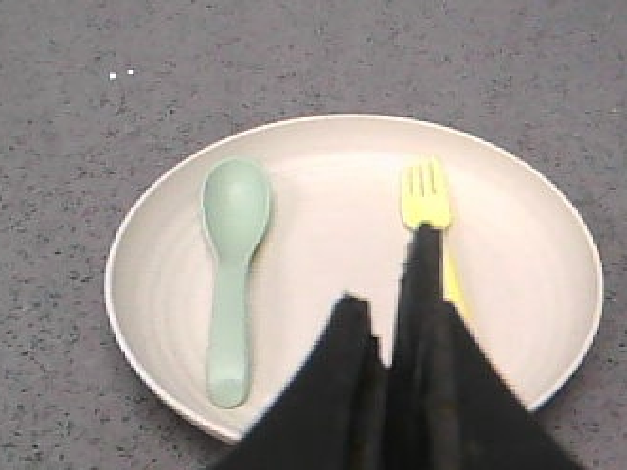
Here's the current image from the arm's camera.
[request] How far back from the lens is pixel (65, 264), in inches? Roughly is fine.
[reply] 19 in.
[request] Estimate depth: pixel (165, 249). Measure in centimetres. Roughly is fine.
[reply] The camera is 46 cm from pixel (165, 249).
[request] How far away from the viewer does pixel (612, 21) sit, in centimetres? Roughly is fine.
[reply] Somewhere near 66 cm.
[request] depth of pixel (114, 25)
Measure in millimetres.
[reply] It's 658 mm away.
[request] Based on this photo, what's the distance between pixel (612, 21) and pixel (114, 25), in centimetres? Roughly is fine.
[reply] Roughly 36 cm in a straight line.
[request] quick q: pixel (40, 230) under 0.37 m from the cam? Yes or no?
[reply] No.
